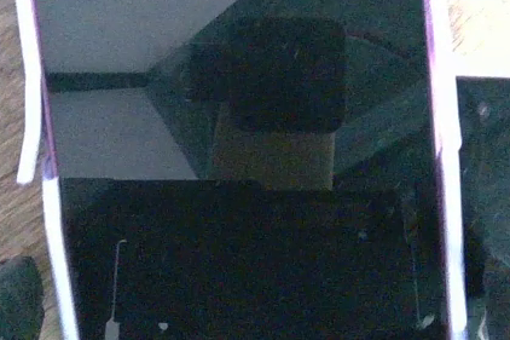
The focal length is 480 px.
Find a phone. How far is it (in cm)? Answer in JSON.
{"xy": [241, 88], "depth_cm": 9.5}
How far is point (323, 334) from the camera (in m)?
0.095
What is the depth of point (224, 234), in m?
0.095
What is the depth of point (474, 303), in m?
0.093
